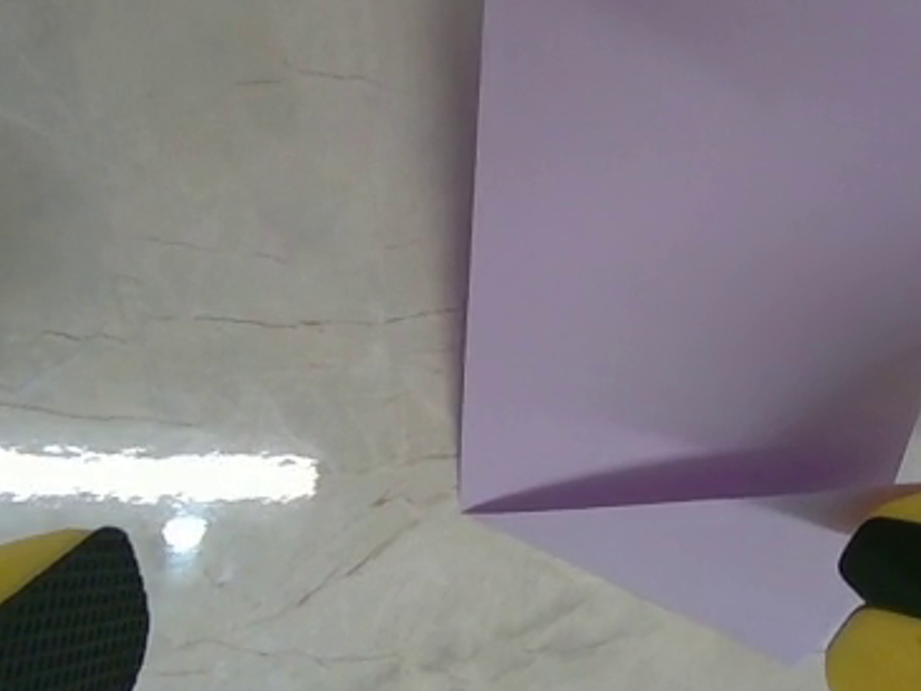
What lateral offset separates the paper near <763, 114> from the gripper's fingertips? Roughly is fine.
Right 3 cm
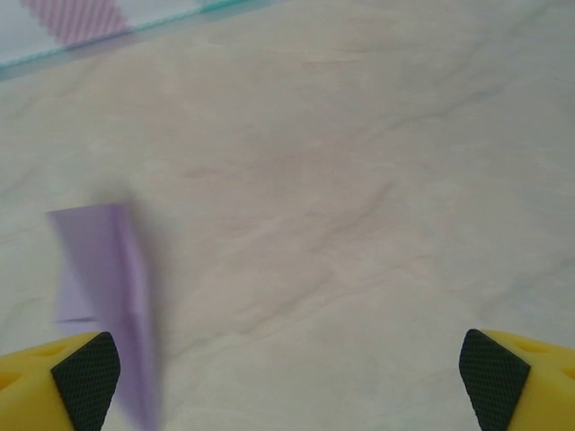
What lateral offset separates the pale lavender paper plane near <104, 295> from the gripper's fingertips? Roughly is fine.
Left 16 cm
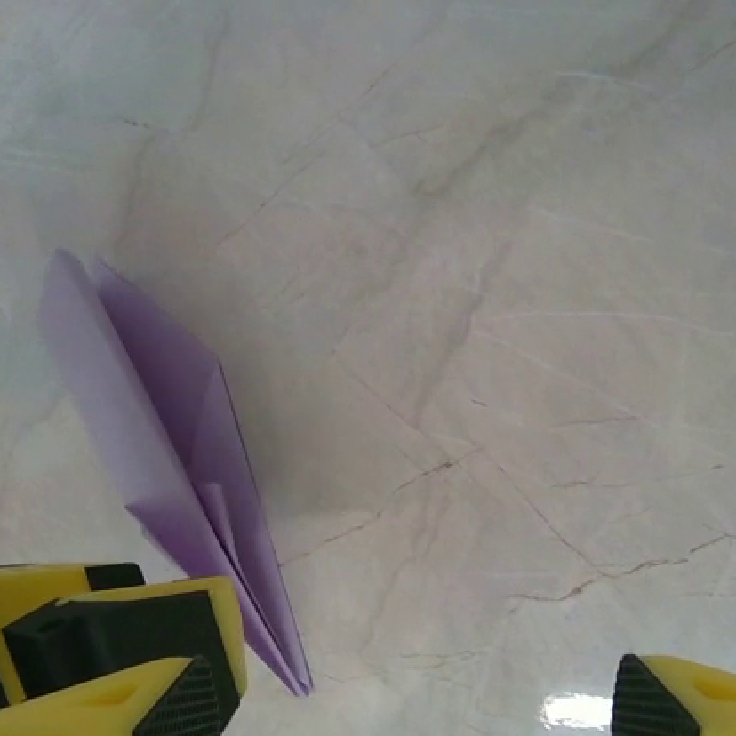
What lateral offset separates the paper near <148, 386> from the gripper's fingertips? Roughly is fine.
Left 12 cm
